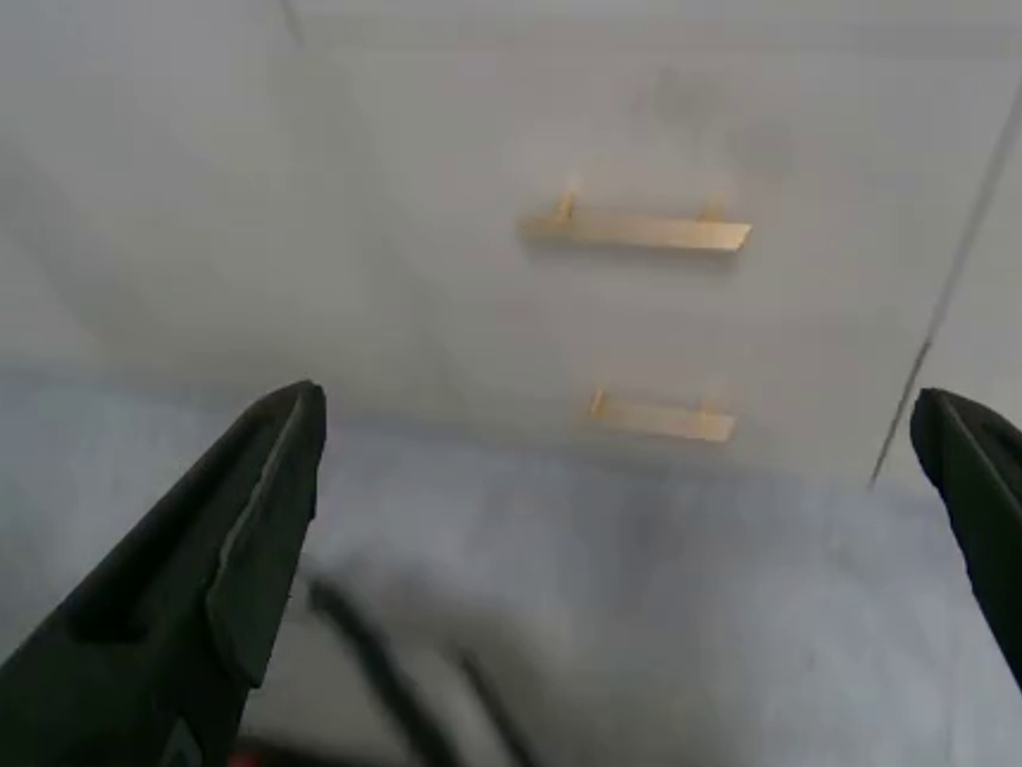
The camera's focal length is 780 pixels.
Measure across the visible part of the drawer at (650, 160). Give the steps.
True size ≈ 40.1 cm
Edges: (353, 160), (985, 160)
Apparent size = 985 - 353 = 632 px
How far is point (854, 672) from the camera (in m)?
0.74
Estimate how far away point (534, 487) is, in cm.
87.8
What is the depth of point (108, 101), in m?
0.56
